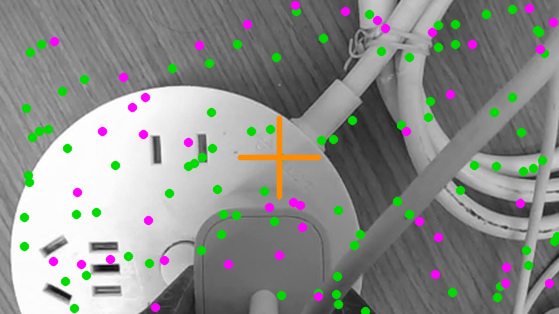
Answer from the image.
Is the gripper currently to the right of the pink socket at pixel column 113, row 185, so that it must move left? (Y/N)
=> Y
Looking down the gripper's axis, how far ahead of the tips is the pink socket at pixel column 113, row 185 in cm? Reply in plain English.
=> The along-axis distance from the fingertips to the pink socket at pixel column 113, row 185 works out to 2 centimeters.
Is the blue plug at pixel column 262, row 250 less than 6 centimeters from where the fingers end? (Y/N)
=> Y
